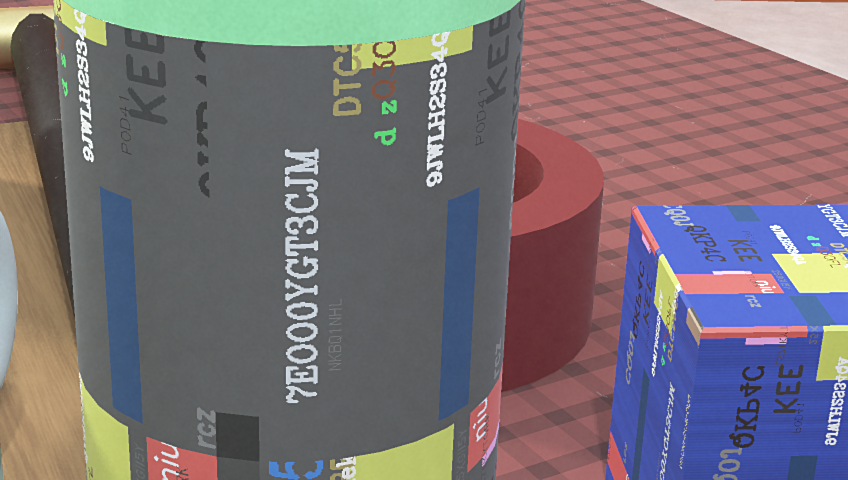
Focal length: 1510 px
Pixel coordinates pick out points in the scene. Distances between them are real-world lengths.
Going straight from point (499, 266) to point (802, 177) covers 14.1in.
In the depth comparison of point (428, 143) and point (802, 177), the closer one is point (428, 143).
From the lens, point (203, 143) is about 8.6in away.
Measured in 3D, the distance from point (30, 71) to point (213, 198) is 15.8in.
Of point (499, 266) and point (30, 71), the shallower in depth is point (499, 266).
